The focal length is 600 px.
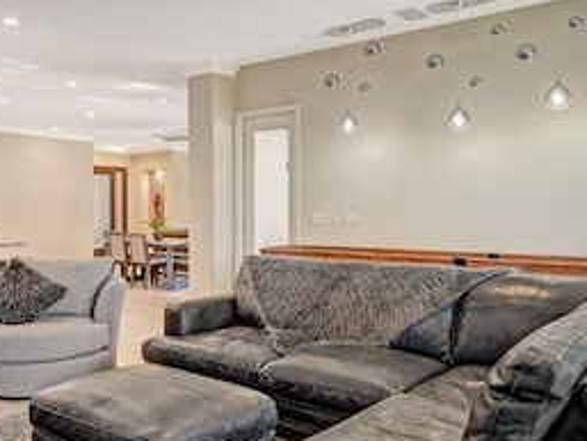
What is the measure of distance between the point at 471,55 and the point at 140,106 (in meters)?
5.76

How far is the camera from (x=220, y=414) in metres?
2.49

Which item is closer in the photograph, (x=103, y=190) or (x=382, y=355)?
(x=382, y=355)

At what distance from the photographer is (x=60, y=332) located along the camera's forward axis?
4123 millimetres

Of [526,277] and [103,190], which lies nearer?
[526,277]

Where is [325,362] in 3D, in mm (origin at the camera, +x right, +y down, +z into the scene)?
(165, 725, 3109)

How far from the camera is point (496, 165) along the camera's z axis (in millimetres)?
5293

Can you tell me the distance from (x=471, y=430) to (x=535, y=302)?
1.67 meters

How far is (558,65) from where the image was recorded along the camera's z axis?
4.95 meters

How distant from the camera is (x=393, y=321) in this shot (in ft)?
11.2

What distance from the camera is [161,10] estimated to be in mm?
5046

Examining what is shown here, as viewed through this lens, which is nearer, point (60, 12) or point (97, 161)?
point (60, 12)

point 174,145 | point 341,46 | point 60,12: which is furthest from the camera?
point 174,145

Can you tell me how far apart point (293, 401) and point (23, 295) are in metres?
2.34

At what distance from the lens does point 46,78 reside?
7593mm

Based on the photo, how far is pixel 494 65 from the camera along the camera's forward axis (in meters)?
5.29

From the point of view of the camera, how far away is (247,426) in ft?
8.40

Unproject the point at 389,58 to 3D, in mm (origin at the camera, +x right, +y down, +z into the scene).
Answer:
(958, -1620, 5974)

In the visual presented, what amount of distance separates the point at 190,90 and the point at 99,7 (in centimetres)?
228

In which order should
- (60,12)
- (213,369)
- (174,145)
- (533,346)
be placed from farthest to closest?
(174,145) → (60,12) → (213,369) → (533,346)

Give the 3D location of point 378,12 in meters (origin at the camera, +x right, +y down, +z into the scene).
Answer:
(0.74, -1.82, 5.23)

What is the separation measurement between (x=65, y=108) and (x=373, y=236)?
605cm

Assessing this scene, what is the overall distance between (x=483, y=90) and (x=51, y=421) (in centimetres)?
437
